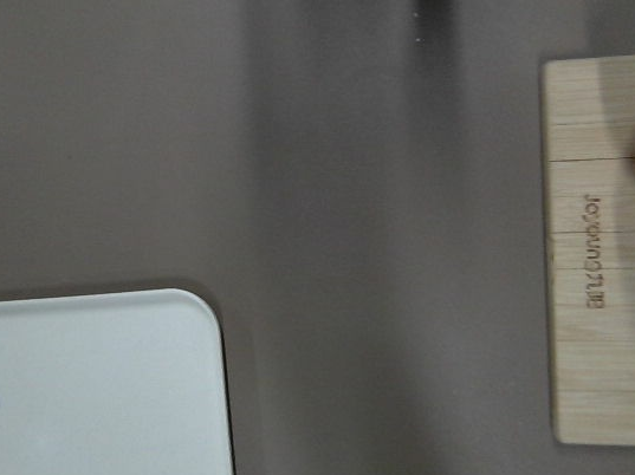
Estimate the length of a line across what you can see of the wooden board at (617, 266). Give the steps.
True size ~ 23.8 cm
Edges: (613, 58), (622, 444)
Size in pixels = sqrt((622 - 613)**2 + (444 - 58)**2) = 386 px
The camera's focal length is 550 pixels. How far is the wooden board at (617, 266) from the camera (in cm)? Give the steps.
Depth = focal length * true size / size in pixels = 550 * 23.8 / 386 = 33.9 cm
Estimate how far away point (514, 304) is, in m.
0.36
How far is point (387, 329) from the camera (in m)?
0.37
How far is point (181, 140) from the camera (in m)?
0.40
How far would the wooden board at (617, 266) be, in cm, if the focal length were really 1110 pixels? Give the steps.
Depth = focal length * true size / size in pixels = 1110 * 23.8 / 386 = 68.4 cm
